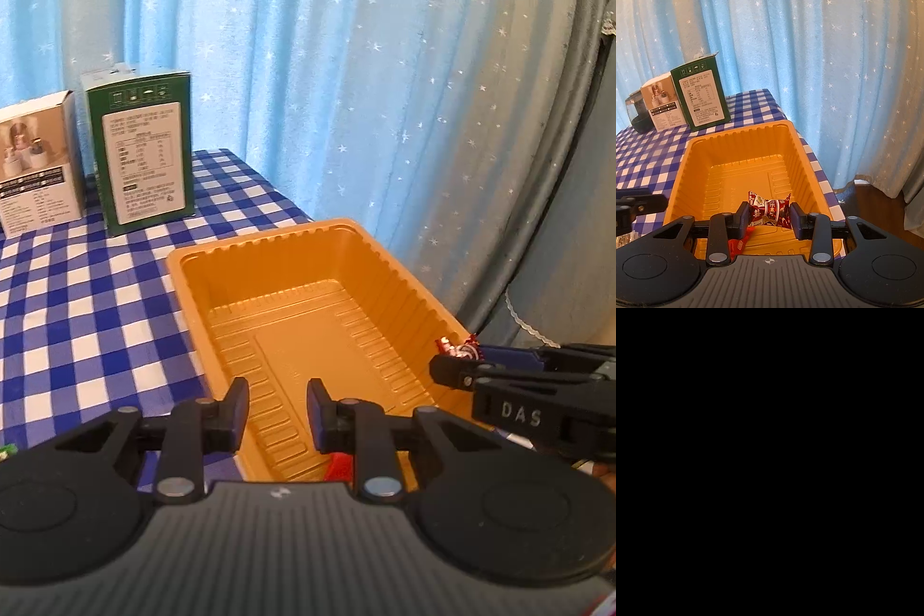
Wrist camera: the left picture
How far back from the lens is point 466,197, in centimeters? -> 101.4 centimeters
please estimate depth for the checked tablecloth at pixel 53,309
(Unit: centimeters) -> 31.3 centimeters
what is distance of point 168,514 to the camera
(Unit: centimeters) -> 5.0 centimeters
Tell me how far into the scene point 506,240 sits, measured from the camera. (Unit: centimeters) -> 107.3 centimeters
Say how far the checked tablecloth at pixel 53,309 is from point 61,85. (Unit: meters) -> 0.583 meters
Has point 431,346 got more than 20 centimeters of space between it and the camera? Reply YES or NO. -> YES
